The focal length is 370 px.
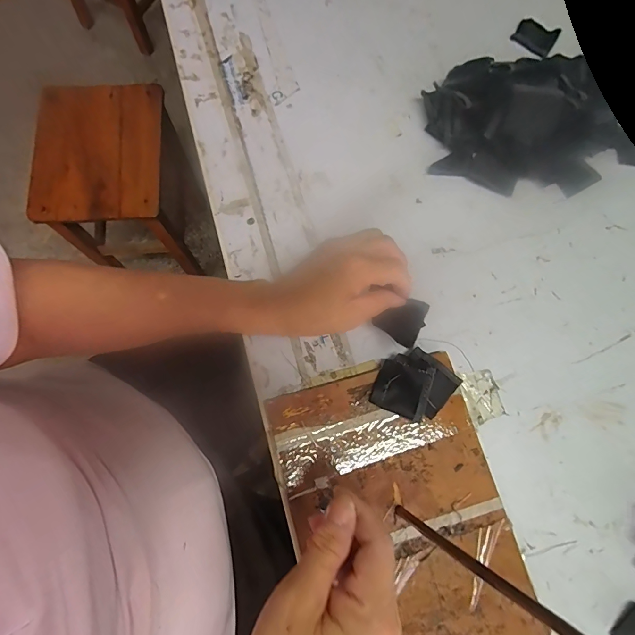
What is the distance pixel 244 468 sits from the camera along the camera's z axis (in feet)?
2.52

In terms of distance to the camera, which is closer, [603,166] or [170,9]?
[603,166]

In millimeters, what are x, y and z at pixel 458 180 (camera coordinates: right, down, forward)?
(159, -154, 421)

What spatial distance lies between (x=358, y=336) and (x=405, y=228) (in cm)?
13.1

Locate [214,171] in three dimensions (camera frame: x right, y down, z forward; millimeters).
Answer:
(-114, -161, 412)

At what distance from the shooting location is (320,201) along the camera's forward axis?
0.41 meters

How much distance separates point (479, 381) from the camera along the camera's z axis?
0.36m

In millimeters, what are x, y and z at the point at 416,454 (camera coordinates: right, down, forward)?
(88, 122, 334)

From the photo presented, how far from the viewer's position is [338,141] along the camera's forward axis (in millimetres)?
430

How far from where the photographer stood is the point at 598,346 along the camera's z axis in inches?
14.97

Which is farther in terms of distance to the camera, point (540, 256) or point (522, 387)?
point (540, 256)

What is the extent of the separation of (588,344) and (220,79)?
1.657ft

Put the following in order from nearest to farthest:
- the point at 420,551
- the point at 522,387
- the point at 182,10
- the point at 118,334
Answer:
the point at 118,334
the point at 420,551
the point at 522,387
the point at 182,10

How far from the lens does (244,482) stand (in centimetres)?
75.9

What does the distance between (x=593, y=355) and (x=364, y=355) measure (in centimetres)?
23.3

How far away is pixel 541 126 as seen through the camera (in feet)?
1.33

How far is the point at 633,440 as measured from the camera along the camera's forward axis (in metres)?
0.36

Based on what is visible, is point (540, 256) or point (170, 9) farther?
point (170, 9)

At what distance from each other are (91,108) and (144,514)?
86.5 cm

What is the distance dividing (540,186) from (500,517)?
0.35 metres

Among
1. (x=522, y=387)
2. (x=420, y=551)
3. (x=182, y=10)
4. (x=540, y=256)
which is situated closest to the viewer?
(x=420, y=551)

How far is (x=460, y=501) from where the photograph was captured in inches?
12.82

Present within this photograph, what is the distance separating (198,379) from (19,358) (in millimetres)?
554
